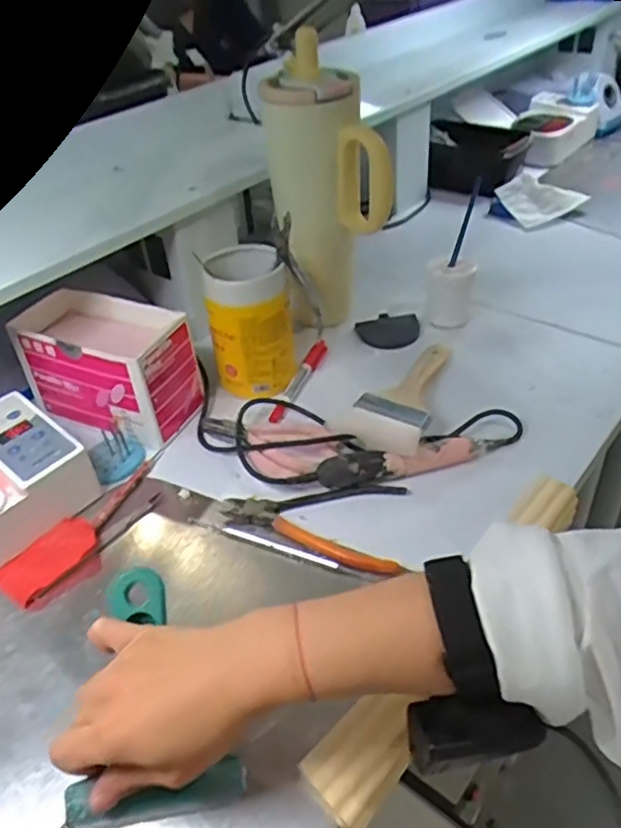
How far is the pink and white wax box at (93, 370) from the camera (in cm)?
63.7
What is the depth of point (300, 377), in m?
0.671
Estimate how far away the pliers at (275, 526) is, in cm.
53.0
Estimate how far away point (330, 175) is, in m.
0.623
